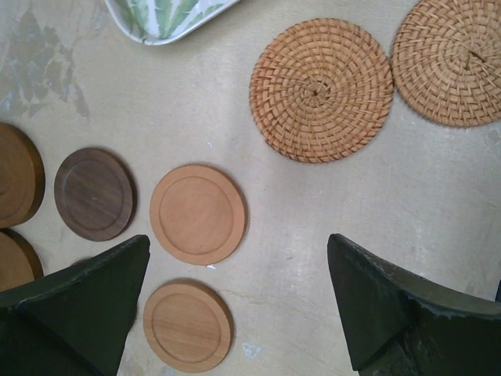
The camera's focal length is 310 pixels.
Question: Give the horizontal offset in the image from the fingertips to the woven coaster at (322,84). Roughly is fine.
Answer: 6 cm to the right

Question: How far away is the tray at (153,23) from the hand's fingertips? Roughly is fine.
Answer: 21 cm

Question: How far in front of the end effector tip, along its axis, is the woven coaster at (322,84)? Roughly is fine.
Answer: 13 cm

